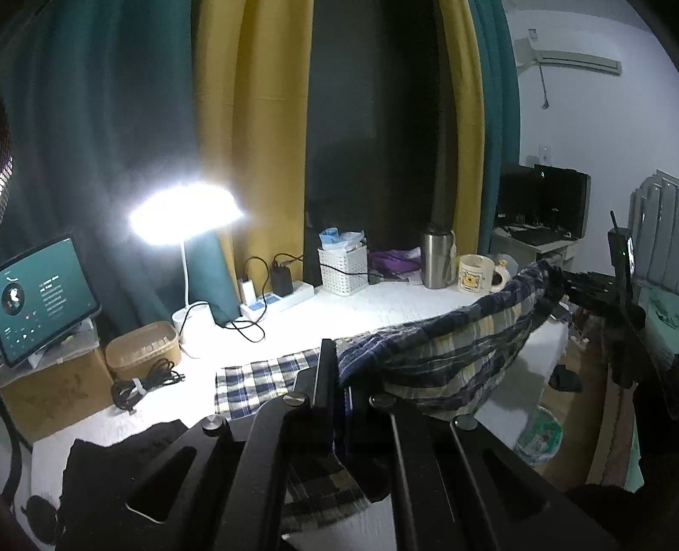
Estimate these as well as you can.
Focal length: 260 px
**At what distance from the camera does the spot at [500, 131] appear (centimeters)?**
86.5 cm

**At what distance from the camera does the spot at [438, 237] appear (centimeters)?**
59.4 cm

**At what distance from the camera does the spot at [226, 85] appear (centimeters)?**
34.4 cm

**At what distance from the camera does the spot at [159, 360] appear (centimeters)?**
37.8 cm

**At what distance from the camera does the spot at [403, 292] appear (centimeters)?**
65.5 cm

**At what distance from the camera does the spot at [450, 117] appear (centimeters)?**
78.5 cm

